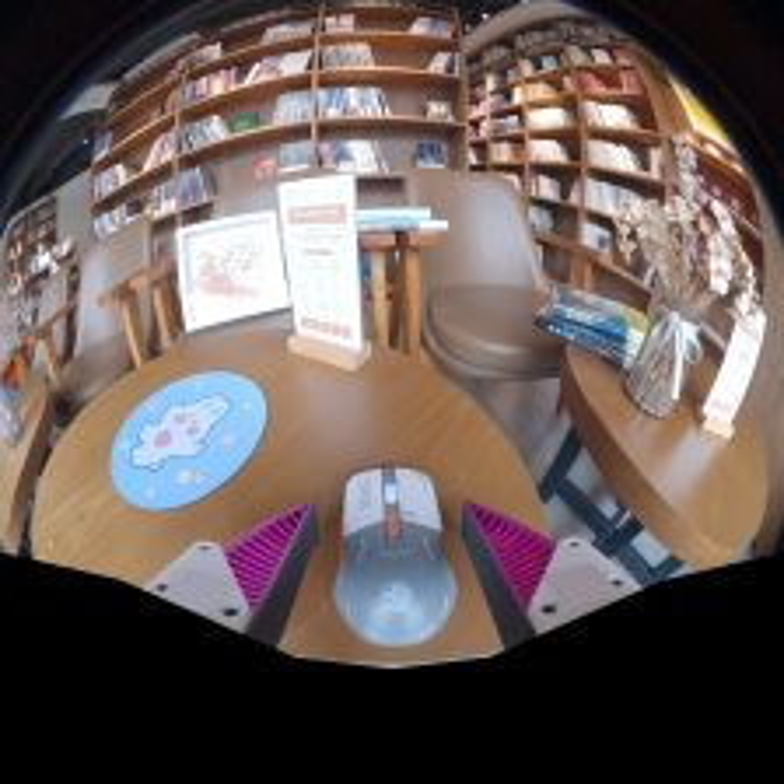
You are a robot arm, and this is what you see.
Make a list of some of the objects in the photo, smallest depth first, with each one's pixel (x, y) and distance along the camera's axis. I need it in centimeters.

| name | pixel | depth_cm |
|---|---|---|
| gray computer mouse | [393, 579] | 13.4 |
| blue round mouse pad | [180, 446] | 24.6 |
| white sign with wooden base | [316, 215] | 27.2 |
| book | [600, 313] | 41.6 |
| book | [544, 320] | 44.1 |
| wooden side table | [411, 243] | 57.4 |
| white picture frame | [229, 267] | 66.6 |
| brown leather chair | [484, 285] | 92.4 |
| book | [264, 166] | 136.9 |
| book | [428, 155] | 144.2 |
| book | [540, 218] | 227.6 |

